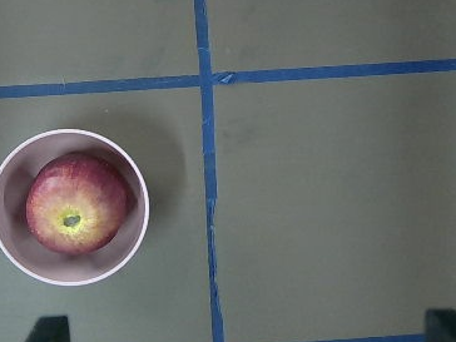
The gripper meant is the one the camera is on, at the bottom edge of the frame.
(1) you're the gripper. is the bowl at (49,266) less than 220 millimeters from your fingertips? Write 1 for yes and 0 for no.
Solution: 0
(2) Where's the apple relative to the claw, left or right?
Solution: Left
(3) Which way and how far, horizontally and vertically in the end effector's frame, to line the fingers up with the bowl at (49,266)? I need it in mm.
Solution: Left: 133 millimeters; down: 89 millimeters
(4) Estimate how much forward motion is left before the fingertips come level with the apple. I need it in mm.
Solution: 260 millimeters
